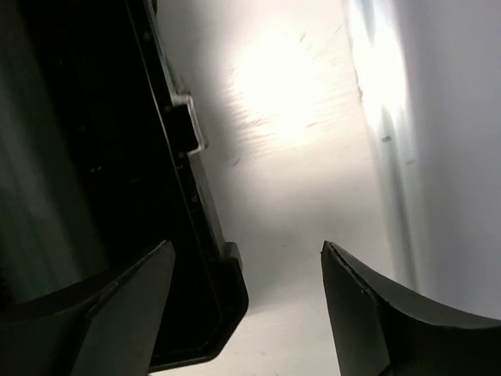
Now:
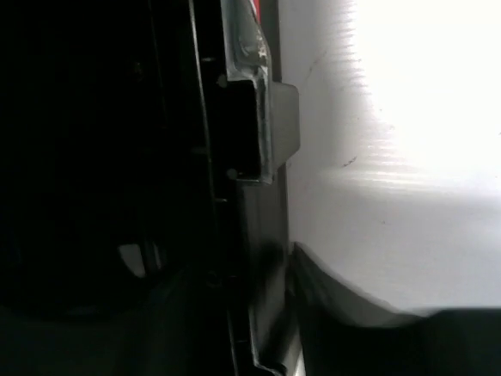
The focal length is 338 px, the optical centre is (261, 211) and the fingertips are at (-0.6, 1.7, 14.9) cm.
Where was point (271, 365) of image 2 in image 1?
[229, 257]
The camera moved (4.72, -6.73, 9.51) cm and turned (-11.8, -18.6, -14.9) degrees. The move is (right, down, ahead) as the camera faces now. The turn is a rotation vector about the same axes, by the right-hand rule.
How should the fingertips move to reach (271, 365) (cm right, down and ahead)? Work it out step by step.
Same point in image 1: (229, 257)
Lens distortion: small
Without the rotation = (229, 257) rotated by (11.8, 18.6, 14.9) degrees = (337, 192)
Disparity in y = 192 − 365 = -173 px
Pixels from centre = 192 − 211 = -19 px
Depth = (focal length × move down − pixels from centre × move ahead) ÷ disparity = (338 × (-6.73) − (-19) × 9.51) ÷ (-173) = (-2274.74 − (-180.69)) ÷ (-173) = -2094.05 ÷ (-173) = 12.1 cm
Right of the camera = (x − centre x) × depth ÷ focal length = (271 − 261) × 12.1 ÷ 338 = 0.4 cm
Down from the camera = (y − centre y) × depth ÷ focal length = (365 − 211) × 12.1 ÷ 338 = 5.5 cm
From the fingertips = (right, down, depth) − fingertips = (0.4, 5.5, 12.1) − (-0.6, 1.7, 14.9) = (1.0, 3.8, -2.8) cm
Would closing now pinch that exact spot? maybe
